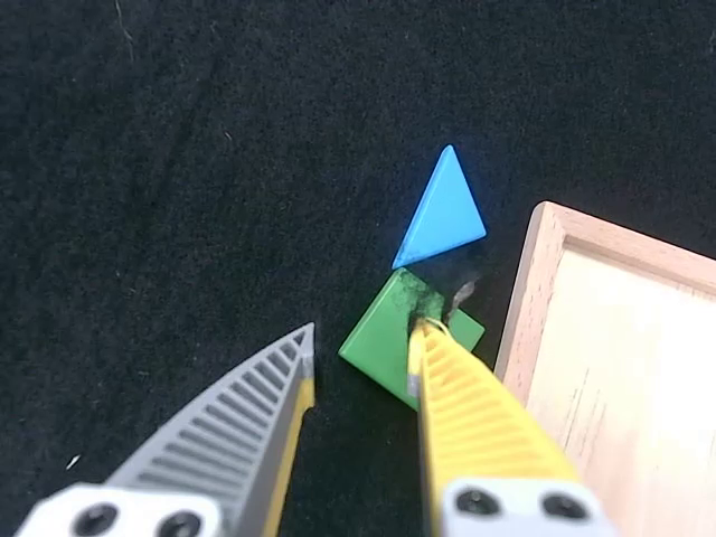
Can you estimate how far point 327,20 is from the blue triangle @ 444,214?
Around 7.9 cm.
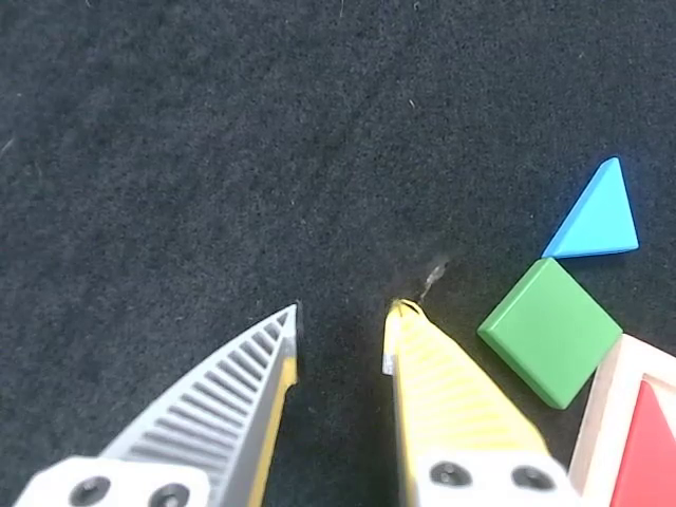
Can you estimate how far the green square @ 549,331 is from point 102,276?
Around 13.7 cm.
